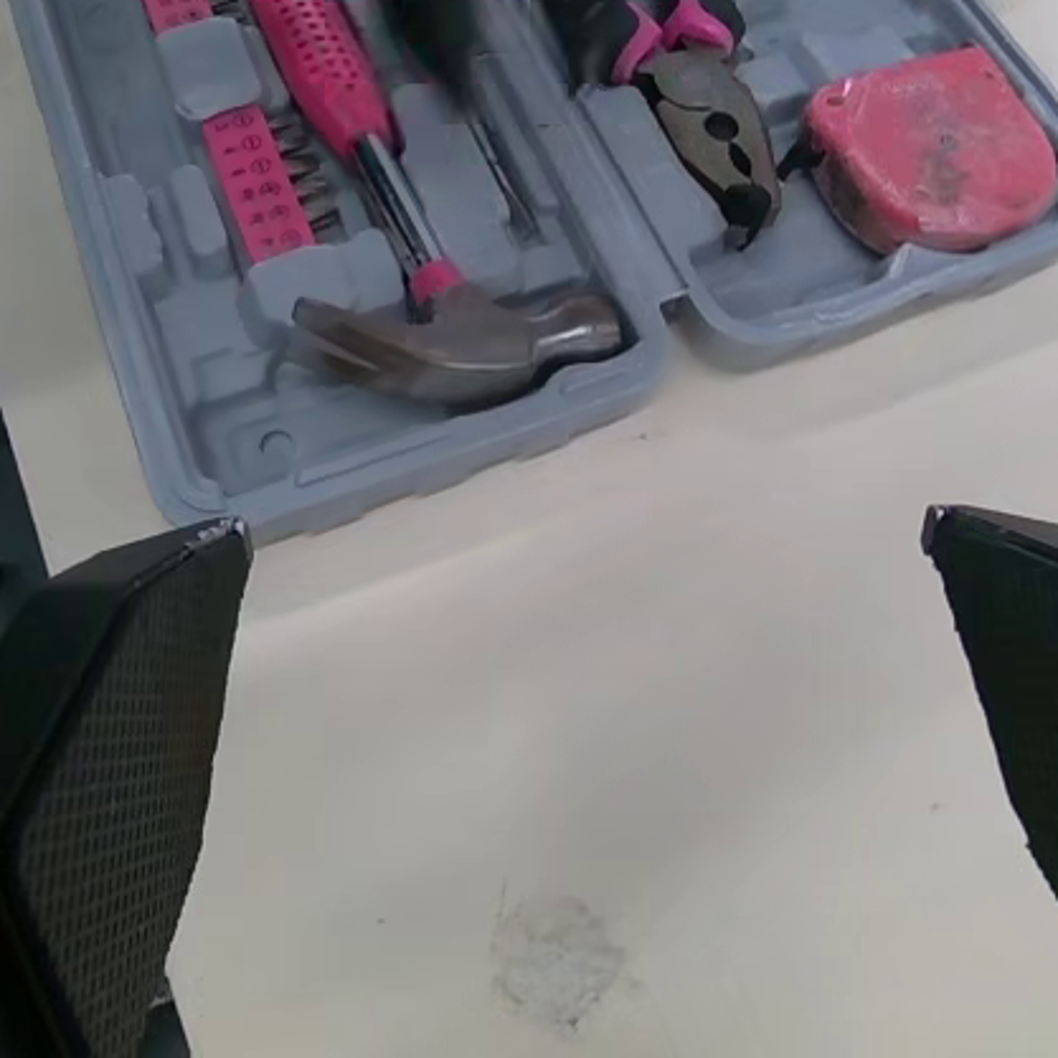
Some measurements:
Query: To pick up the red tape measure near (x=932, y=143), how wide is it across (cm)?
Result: ~5.9 centimetres
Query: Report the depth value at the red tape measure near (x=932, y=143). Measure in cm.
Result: ~25.2 centimetres
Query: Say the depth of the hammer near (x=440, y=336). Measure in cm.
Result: ~22.0 centimetres
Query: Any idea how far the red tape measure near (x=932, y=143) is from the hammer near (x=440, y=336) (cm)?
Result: ~13.8 centimetres
